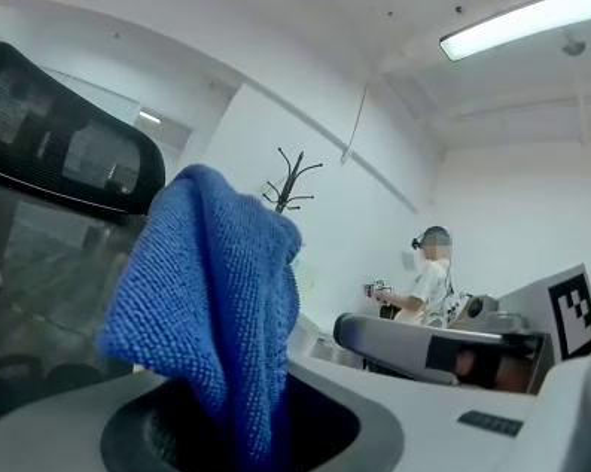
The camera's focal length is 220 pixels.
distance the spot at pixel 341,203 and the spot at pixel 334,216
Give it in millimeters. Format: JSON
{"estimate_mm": 144}
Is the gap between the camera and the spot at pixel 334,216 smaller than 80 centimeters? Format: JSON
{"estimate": false}
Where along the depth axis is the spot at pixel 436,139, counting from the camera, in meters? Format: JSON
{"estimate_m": 2.651}
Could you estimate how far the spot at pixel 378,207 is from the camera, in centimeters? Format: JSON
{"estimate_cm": 227.1}
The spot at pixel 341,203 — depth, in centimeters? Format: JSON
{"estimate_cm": 201.3}
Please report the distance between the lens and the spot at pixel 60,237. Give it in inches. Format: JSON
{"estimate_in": 8.7}
